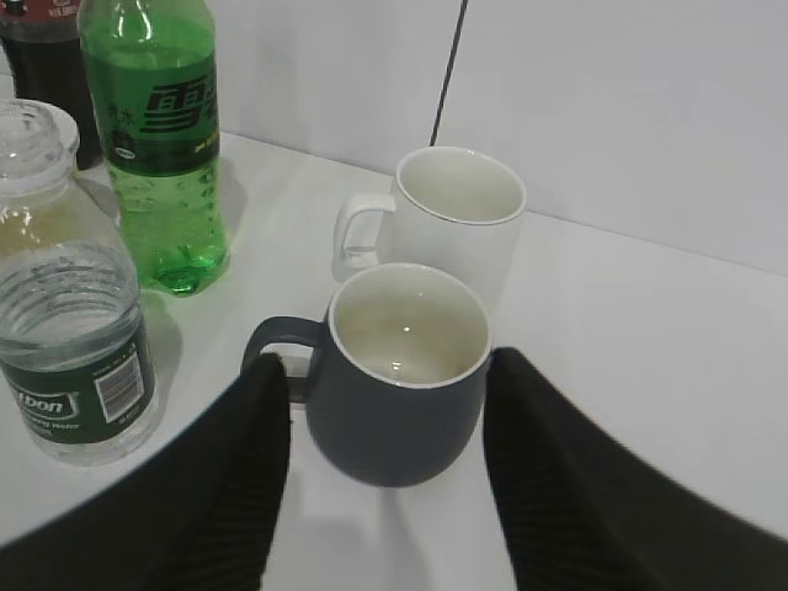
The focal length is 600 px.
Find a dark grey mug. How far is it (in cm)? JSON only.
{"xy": [400, 344], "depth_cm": 31.8}
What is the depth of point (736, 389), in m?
0.370
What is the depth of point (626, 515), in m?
0.067
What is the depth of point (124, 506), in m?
0.071
